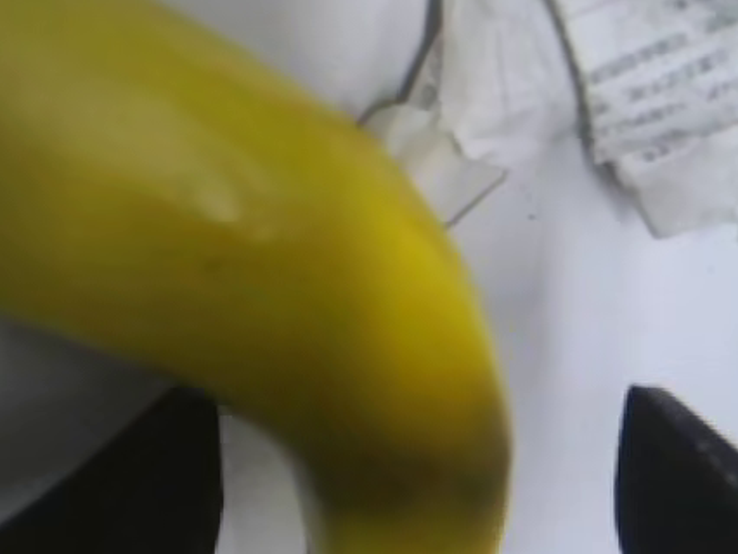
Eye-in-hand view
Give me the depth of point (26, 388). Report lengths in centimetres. About 11.9 centimetres.
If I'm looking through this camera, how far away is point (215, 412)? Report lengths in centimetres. About 11.7 centimetres.
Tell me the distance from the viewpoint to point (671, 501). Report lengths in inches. About 3.9 inches.
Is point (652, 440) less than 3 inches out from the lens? Nope.
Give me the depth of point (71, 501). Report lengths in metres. About 0.089 metres.
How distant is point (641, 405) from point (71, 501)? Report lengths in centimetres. About 6.8 centimetres.
